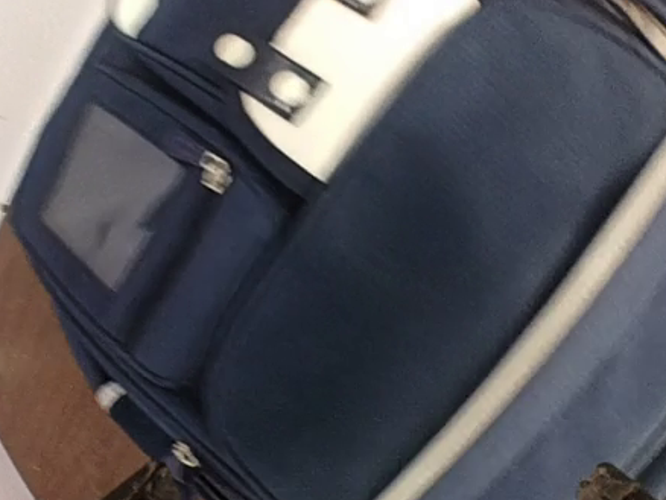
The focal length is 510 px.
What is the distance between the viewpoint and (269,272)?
8.50 inches

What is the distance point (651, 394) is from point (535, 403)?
0.138 feet

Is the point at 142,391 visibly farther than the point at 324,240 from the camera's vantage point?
Yes

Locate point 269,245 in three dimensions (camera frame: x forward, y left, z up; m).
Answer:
(0.221, 0.027, 0.002)

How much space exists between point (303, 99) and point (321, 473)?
15.9cm

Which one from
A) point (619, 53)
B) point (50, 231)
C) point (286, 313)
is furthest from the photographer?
point (50, 231)

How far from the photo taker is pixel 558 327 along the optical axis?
0.165m

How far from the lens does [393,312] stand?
19.2 centimetres

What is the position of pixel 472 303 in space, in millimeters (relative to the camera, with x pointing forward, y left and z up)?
(179, -50, -19)

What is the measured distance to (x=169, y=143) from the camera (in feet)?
0.803

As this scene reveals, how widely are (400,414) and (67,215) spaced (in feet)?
0.694

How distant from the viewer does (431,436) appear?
180 mm

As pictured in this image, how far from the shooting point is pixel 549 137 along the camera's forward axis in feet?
0.570

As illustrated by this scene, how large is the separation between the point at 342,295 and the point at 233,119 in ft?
0.318

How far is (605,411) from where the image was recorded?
155 millimetres

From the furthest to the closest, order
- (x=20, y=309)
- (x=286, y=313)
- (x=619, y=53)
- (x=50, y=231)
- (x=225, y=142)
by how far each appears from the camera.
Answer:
(x=20, y=309) → (x=50, y=231) → (x=225, y=142) → (x=286, y=313) → (x=619, y=53)

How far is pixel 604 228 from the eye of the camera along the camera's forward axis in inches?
6.38

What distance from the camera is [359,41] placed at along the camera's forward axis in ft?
0.702

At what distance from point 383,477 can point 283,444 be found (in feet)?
0.149

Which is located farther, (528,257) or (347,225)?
(347,225)

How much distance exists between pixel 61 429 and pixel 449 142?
382 mm

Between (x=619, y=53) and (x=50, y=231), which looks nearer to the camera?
(x=619, y=53)

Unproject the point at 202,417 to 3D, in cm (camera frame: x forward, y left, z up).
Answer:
(23.1, 6.3, -7.9)
